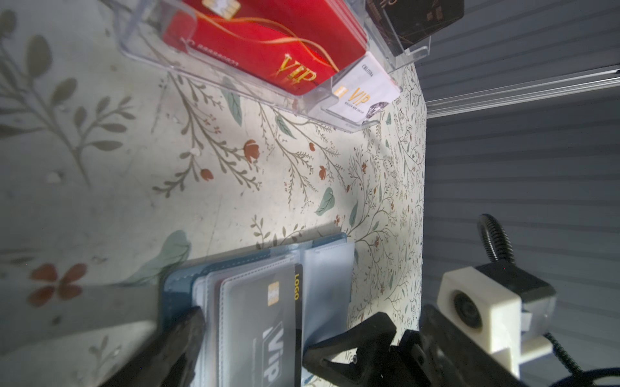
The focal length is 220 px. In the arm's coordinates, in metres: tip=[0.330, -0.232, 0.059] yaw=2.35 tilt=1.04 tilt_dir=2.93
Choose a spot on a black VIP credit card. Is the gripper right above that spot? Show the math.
Black VIP credit card: pixel (261, 297)
Spot straight below the gripper: (255, 300)
Error right in the picture ~ 0.004 m
Error up in the picture ~ 0.000 m
Picture right, in the arm's axes = (cos(yaw), sin(yaw)) = (cos(2.35), sin(2.35)) = (-0.703, 0.711)
Picture up, in the arm's axes = (-sin(yaw), cos(yaw)) = (-0.711, -0.703)
Move = error right * picture right + error up * picture up = 0.004 * (-0.703, 0.711) + 0.000 * (-0.711, -0.703) = (-0.003, 0.003) m
Goal = tip + move = (0.330, -0.232) + (-0.003, 0.003) = (0.327, -0.229) m
Length of the move = sqrt((-0.003)**2 + 0.003**2) = 0.004 m
Lined up (within 0.02 m)? 0.004 < 0.02, so yes
